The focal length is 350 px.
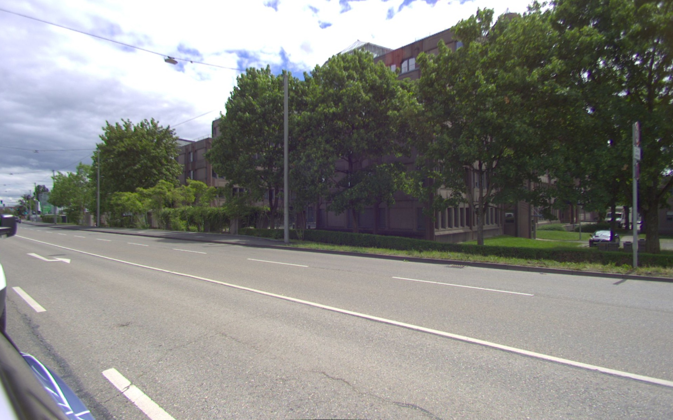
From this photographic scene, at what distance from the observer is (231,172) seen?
24.2m

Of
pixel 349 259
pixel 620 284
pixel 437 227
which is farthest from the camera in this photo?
pixel 437 227

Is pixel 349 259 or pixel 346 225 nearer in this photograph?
pixel 349 259

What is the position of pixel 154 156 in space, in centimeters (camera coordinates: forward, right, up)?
(4556, -2304, 659)

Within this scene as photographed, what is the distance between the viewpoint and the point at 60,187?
57704 mm

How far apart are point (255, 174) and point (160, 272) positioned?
14.9m

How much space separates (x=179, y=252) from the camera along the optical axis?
15.1 m

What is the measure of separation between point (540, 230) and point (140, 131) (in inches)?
2080

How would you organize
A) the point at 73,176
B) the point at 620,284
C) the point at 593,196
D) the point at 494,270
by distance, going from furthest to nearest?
1. the point at 73,176
2. the point at 593,196
3. the point at 494,270
4. the point at 620,284

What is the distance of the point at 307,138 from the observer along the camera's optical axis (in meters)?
20.8

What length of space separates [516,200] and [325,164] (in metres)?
9.36

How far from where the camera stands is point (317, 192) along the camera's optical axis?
19048mm

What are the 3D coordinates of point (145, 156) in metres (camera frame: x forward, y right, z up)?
(46.14, -24.51, 6.69)

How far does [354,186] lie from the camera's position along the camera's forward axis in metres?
21.4

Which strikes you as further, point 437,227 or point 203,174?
point 203,174

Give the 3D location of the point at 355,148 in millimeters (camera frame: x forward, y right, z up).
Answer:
(19147, 1307, 3191)

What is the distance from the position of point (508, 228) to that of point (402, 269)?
3306cm

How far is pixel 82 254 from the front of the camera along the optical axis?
1419 cm

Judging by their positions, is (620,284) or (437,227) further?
(437,227)

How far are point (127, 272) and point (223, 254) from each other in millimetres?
4969

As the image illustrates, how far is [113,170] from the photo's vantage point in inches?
1803

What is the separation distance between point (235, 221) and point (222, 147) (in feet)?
23.3

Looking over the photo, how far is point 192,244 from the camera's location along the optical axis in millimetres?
20728
